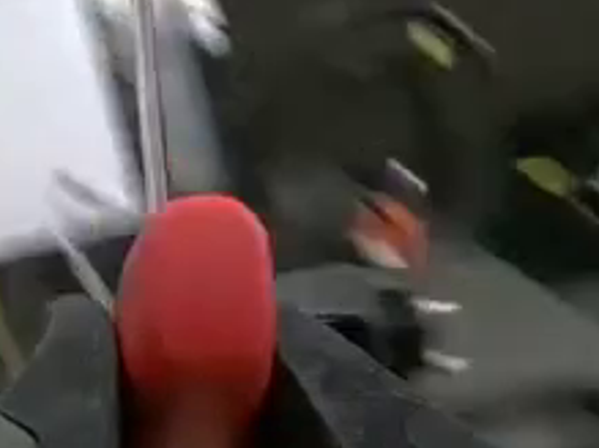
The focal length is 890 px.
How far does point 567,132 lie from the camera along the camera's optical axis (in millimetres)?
2752

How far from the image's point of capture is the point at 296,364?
8.6 centimetres

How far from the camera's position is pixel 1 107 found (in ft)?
8.208

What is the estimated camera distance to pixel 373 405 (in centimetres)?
7.8

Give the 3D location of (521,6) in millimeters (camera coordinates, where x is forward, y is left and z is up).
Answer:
(2784, -629, 644)

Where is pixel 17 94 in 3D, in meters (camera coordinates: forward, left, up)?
(2.500, 0.828, 0.384)

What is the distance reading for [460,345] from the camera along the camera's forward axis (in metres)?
1.190

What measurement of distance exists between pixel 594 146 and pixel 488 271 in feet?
4.568

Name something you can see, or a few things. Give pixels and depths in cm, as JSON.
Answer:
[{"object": "red-handled screwdriver", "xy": [190, 331], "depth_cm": 8.3}]

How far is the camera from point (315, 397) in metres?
0.078

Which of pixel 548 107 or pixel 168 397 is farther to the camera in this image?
pixel 548 107

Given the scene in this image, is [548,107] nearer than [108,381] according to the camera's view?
No

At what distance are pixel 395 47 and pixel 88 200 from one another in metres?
0.964

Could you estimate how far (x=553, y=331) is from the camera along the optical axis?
117.9 cm

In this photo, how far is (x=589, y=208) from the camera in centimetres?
249.4

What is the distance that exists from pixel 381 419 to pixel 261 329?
1.6 cm
